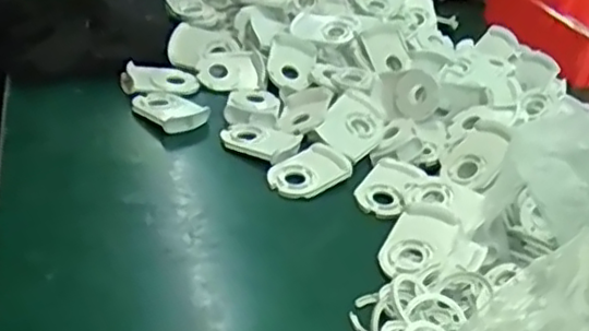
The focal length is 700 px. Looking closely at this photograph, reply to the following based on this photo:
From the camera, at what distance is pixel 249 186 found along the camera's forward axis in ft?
2.317

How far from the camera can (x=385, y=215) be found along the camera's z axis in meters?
0.680

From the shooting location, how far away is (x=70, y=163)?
67.0 centimetres

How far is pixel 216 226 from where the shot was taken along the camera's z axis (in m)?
0.636

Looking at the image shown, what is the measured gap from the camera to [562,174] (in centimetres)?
60.9

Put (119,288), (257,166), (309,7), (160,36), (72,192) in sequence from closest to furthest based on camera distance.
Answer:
(119,288) < (72,192) < (257,166) < (160,36) < (309,7)

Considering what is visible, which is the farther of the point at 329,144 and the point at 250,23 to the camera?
the point at 250,23

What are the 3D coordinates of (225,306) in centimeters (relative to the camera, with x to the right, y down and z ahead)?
(-5.3, 10.9, 54.7)

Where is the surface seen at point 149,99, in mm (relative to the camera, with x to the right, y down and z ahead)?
(-158, -71, 803)

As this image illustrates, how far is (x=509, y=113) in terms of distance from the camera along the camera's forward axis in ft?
2.550

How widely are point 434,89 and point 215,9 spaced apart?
0.327 m

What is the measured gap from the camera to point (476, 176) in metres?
0.685

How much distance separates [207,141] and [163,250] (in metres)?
0.216

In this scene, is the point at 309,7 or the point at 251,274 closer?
the point at 251,274

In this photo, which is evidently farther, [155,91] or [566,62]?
[566,62]

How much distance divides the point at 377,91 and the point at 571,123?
252 mm

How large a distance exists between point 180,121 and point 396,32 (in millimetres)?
338

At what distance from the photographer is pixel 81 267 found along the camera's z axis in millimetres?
550

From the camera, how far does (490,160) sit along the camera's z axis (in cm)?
68.7

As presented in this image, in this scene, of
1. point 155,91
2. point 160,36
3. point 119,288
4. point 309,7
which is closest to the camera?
point 119,288

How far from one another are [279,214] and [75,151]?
20.2 cm

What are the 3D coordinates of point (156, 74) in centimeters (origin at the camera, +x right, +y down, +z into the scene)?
(-16.0, -10.5, 85.3)

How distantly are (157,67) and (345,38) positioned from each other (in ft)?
0.785
